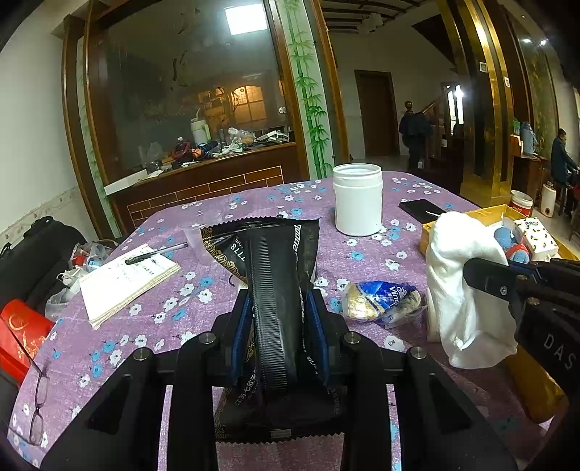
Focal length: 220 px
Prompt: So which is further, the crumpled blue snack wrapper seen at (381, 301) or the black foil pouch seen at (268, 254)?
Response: The crumpled blue snack wrapper

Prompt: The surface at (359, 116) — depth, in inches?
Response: 157.2 in

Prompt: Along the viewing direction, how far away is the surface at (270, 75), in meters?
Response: 1.020 m

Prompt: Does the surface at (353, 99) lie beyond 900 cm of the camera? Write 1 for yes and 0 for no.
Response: 0

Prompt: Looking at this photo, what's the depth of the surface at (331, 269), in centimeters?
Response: 28.3 cm

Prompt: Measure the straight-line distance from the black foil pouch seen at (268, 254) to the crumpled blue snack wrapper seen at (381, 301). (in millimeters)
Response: 135 mm

